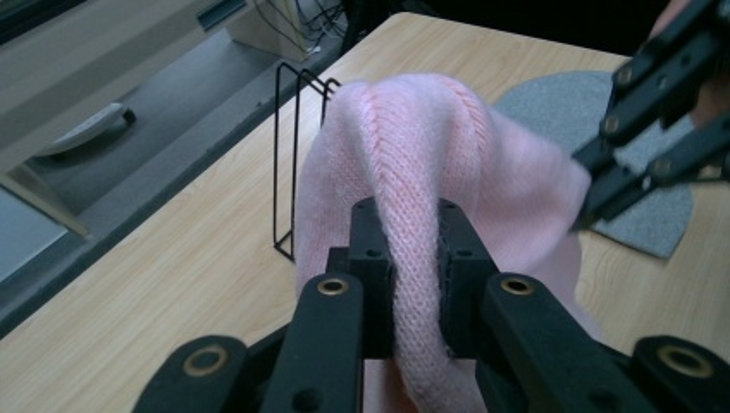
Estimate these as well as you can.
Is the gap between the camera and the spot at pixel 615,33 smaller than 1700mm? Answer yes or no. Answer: yes
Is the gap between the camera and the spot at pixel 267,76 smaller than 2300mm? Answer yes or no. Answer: yes
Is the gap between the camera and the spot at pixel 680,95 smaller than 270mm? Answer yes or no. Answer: yes
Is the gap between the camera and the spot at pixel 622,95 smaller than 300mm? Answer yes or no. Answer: yes
